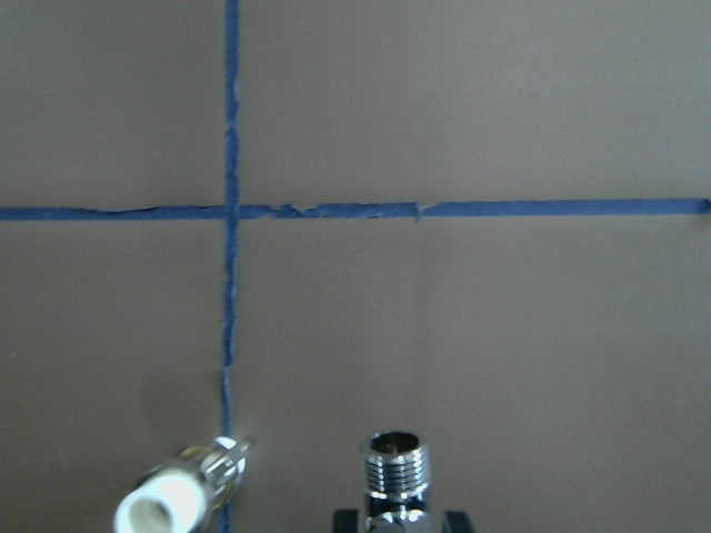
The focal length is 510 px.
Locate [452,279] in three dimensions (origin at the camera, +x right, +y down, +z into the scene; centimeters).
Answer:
(6.1, 0.9, 33.0)

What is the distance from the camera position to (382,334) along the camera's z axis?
1.088ft

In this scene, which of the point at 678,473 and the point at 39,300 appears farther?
the point at 39,300

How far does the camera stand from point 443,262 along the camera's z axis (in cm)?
33.1

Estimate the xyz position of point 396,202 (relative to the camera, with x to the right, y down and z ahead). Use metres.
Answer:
(0.026, -0.041, 0.337)

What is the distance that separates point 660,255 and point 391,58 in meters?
0.214

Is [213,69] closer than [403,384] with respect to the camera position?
No

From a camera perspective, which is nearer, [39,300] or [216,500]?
[216,500]

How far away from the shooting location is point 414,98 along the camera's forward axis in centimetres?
34.2

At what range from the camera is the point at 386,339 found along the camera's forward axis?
1.086 ft

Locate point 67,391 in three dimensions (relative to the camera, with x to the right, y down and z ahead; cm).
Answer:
(-19.8, 8.6, 35.0)

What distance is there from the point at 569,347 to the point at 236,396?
21.5 centimetres

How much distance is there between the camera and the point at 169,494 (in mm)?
249

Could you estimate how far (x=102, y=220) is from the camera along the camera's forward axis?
0.357 meters

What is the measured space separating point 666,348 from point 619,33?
20.3cm

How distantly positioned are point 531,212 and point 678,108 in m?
0.113

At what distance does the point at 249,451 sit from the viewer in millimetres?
334

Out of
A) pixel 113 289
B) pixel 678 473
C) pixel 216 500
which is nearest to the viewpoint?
pixel 216 500

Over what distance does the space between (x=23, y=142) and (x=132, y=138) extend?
8.2 cm

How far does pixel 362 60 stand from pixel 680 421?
0.304 meters

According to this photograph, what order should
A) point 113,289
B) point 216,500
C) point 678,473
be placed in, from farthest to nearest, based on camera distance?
point 113,289 → point 678,473 → point 216,500

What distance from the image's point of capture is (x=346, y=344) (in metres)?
0.333

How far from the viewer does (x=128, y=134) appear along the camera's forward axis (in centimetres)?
36.0
